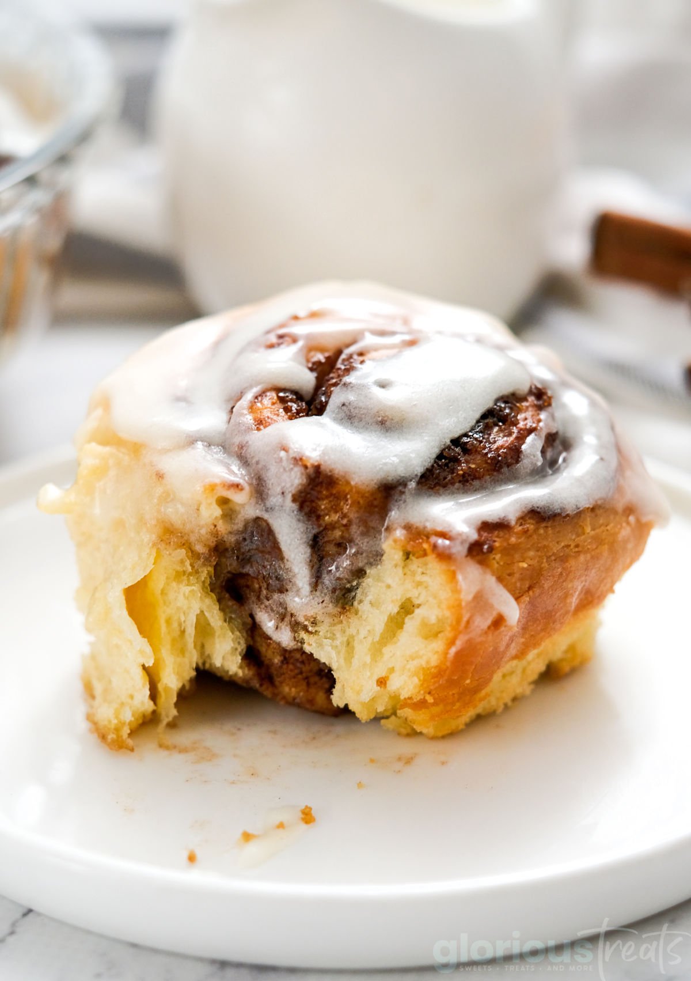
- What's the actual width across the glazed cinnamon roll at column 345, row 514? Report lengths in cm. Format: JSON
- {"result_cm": 9.0}
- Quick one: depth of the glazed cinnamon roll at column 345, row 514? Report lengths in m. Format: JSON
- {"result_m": 0.262}
